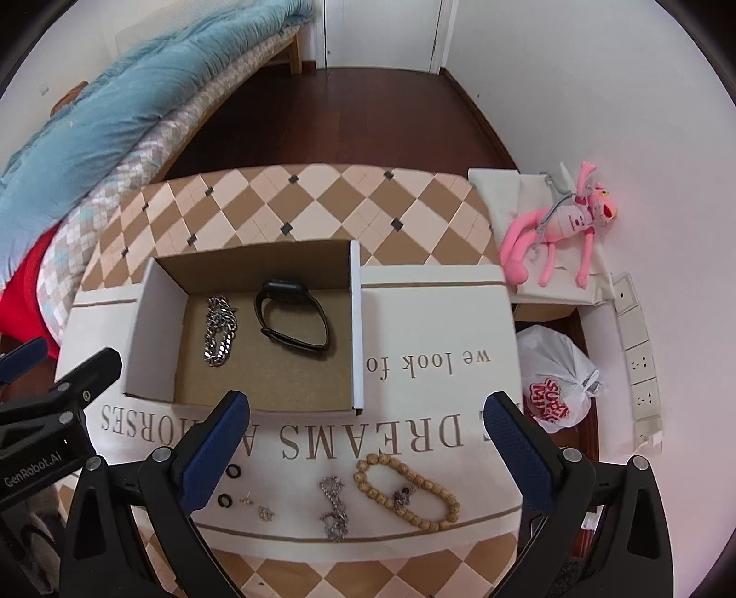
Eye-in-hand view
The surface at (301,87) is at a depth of 1340 mm.
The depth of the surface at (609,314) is 540 mm.
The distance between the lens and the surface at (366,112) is 1193 mm.
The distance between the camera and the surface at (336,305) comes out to 255 mm.
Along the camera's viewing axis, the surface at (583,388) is 485 mm out.
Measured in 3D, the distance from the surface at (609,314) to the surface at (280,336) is 775 mm.
